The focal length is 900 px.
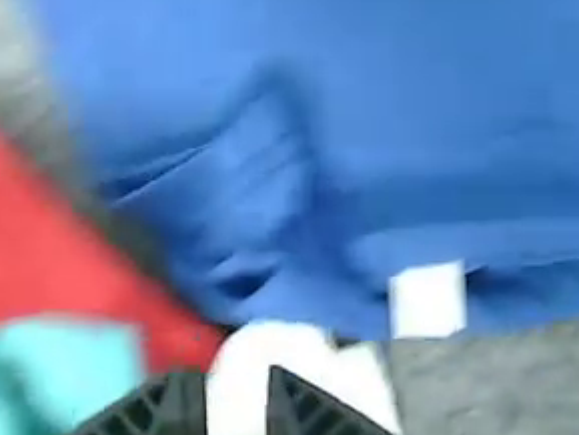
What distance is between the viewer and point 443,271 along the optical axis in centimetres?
22.5

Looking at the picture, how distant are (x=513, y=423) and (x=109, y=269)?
0.12 meters

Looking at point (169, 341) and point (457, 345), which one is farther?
point (457, 345)

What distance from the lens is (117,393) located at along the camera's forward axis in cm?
17.0

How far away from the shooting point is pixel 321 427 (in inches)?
4.61

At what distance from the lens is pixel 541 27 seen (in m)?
0.24

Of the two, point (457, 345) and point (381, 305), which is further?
point (457, 345)

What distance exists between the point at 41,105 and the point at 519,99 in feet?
0.43

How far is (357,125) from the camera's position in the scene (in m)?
0.25

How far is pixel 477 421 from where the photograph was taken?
255 mm

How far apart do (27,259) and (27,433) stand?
0.06 metres

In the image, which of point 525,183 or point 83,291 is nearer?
point 83,291

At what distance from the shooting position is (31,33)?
9.87 inches

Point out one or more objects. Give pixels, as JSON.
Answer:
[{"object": "white shirt", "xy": [297, 359]}]

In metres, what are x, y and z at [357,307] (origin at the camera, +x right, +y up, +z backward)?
(0.017, -0.022, -0.219)

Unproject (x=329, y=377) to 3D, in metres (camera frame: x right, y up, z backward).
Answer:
(0.010, -0.041, -0.228)

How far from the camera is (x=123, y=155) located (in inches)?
9.72

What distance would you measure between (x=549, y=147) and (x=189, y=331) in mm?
107
